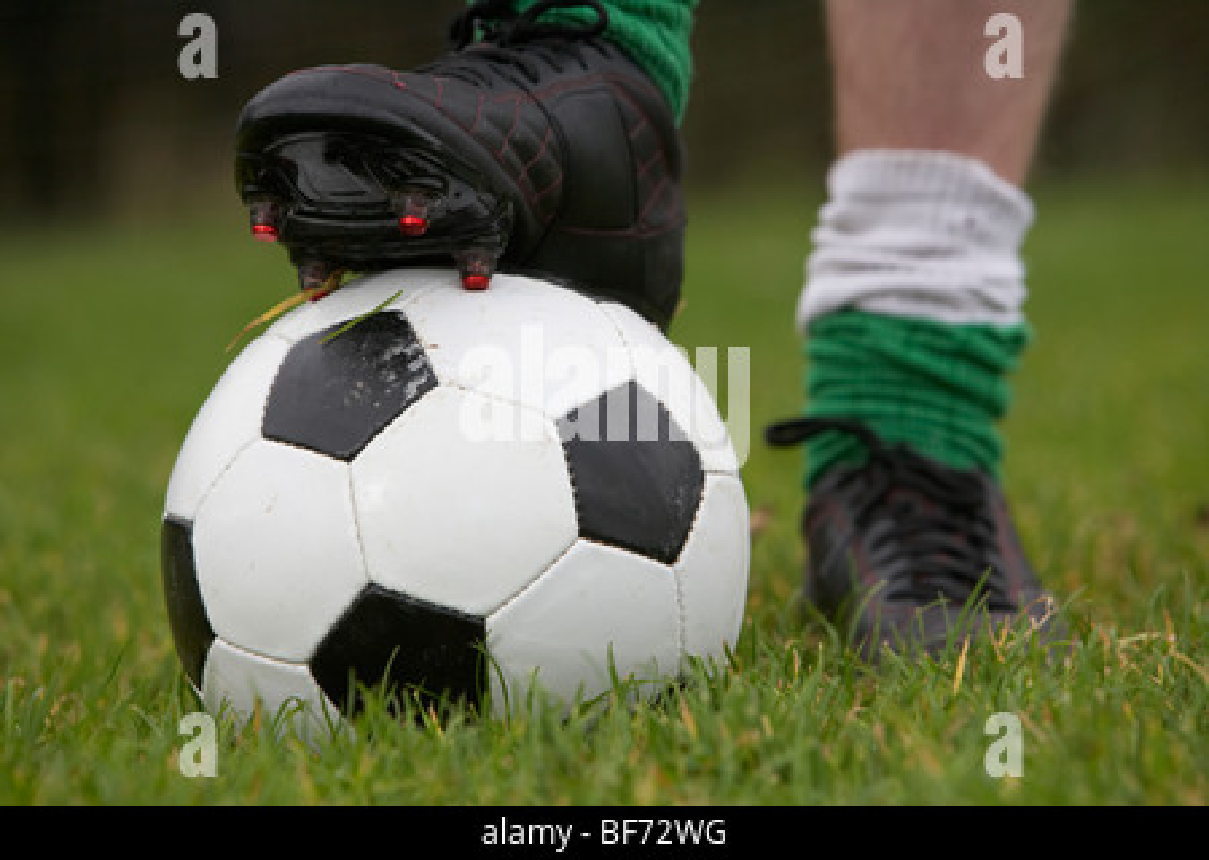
[INFO] 3D dist the green sock seen at [909, 385] to the soccer ball seen at [452, 506]: 11.9in.
[INFO] breadth of the soccer ball seen at [452, 506]: 8.8in.
[INFO] the soccer ball seen at [452, 506] depth: 30.6in.
[INFO] the white sock cuff - width: 3.9in.
[INFO] line length the sock seen at [914, 307] to the white sock cuff seen at [920, 240]: 1.3in.
